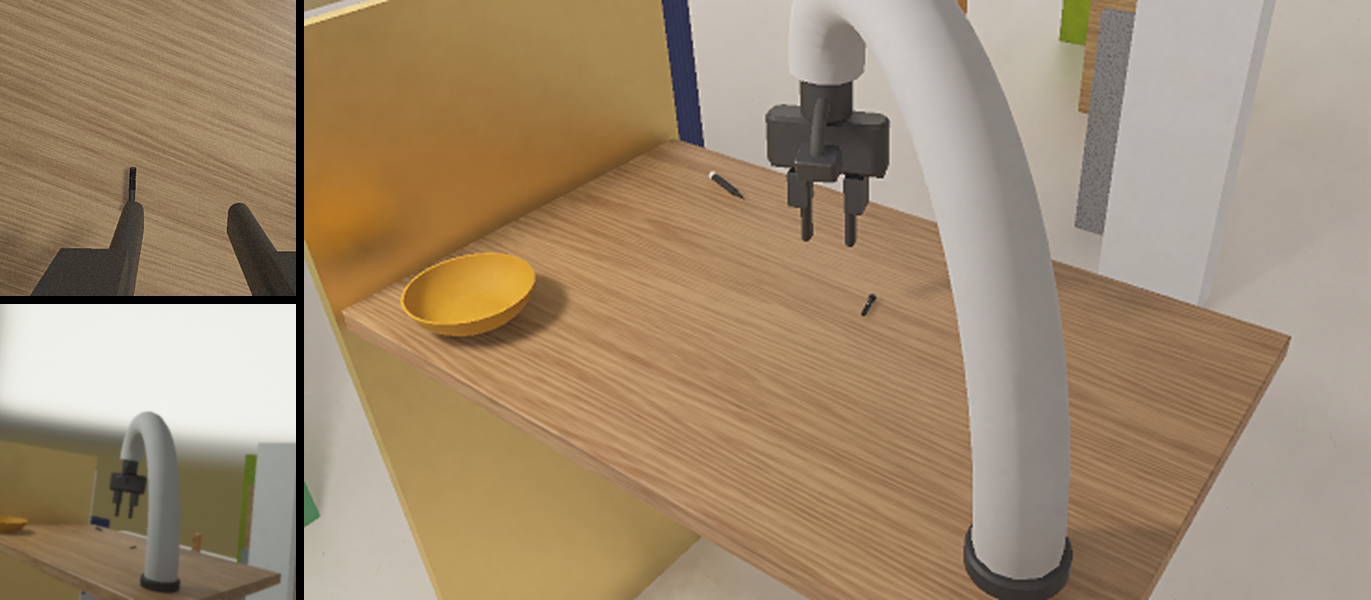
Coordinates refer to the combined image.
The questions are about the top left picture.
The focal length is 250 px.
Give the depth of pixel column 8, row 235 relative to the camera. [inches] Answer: 9.6 inches
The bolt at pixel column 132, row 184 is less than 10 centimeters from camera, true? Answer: no
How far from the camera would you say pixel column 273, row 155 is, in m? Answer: 0.213 meters
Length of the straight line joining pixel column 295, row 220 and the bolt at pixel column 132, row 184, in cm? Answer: 15.4 centimeters
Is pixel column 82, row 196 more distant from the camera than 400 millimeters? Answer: no
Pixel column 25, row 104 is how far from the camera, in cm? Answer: 21.7 centimeters
